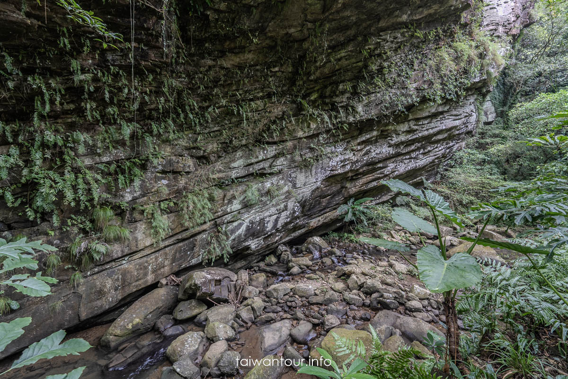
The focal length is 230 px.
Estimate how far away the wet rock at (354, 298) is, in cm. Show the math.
Opposite edges: (343, 296), (362, 303)
Real size ≈ 39.2 cm
Size in pixels = √((362 - 343)² + (303 - 296)²) = 20 px
Distance = focal length × real size / size in pixels = 230 × 39.2 / 20 = 450.8 cm
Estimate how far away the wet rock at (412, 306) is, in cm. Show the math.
Opposite edges: (404, 305), (422, 305)
Real size ≈ 30.7 cm
Size in pixels = 422 - 404 = 18 px
Distance = focal length × real size / size in pixels = 230 × 30.7 / 18 = 392.3 cm
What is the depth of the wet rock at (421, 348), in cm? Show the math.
Opposite edges: (413, 341), (428, 357)
Real size ≈ 30.4 cm
Size in pixels = √((428 - 413)² + (357 - 341)²) = 22 px
Distance = focal length × real size / size in pixels = 230 × 30.4 / 22 = 317.8 cm
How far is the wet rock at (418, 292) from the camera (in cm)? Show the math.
Opposite edges: (410, 287), (429, 297)
Real size ≈ 38.4 cm
Size in pixels = √((429 - 410)² + (297 - 287)²) = 21 px
Distance = focal length × real size / size in pixels = 230 × 38.4 / 21 = 420.6 cm
